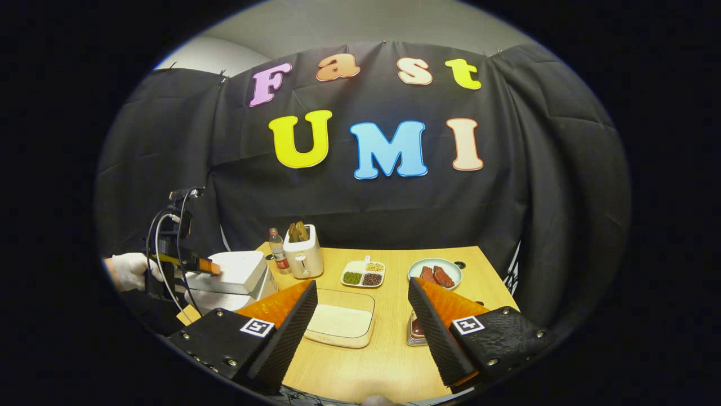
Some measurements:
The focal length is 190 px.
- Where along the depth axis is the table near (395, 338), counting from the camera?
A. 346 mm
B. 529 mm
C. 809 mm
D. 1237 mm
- A.
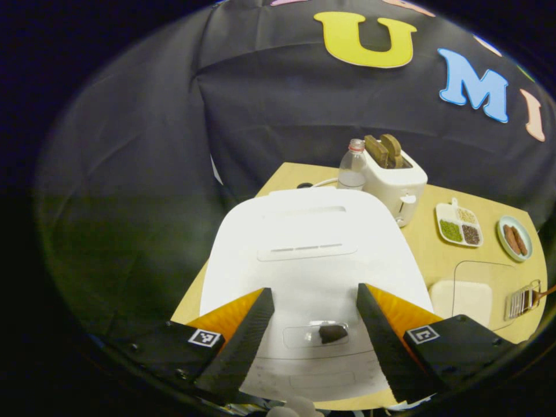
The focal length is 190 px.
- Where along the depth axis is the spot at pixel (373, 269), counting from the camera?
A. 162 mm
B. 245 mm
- A.
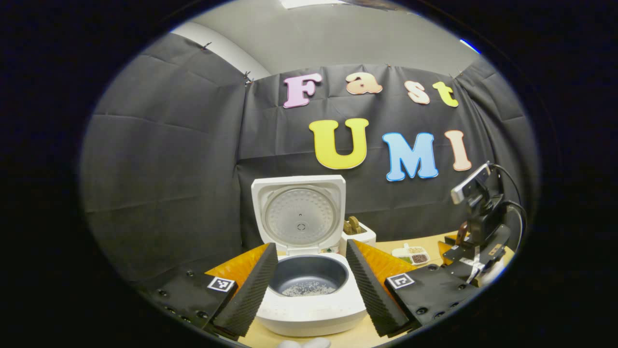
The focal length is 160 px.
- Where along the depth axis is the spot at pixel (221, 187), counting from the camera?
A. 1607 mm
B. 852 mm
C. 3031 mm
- B.
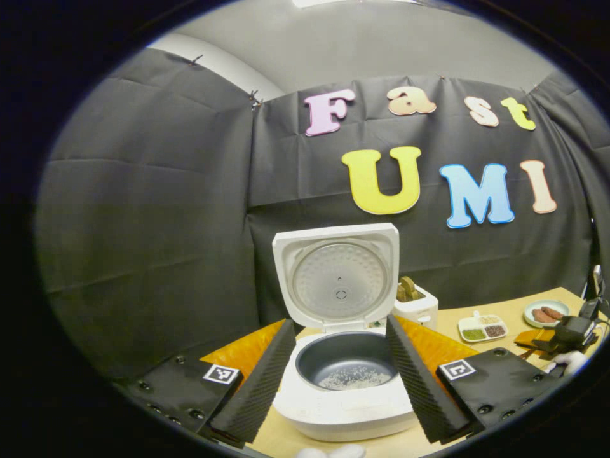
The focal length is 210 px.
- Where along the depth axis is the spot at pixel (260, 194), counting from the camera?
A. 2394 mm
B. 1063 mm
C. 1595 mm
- B.
